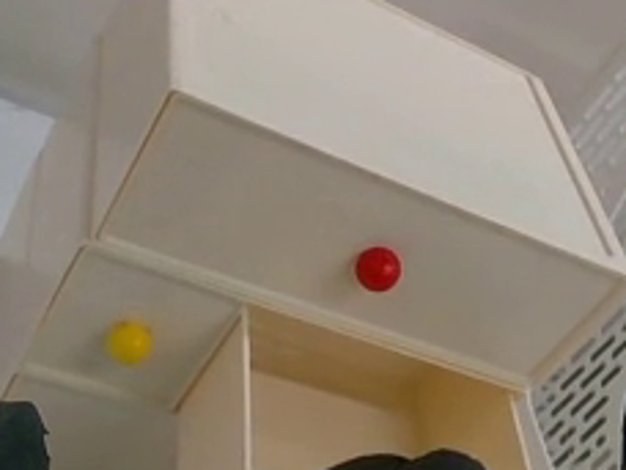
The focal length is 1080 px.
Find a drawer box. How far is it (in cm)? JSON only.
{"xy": [295, 399], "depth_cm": 52.8}
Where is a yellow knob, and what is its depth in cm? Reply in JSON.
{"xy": [130, 339], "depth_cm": 45.6}
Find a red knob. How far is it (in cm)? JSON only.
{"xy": [380, 265], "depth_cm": 44.7}
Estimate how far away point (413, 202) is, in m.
0.435
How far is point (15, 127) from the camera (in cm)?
72.3
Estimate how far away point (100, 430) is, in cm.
50.0
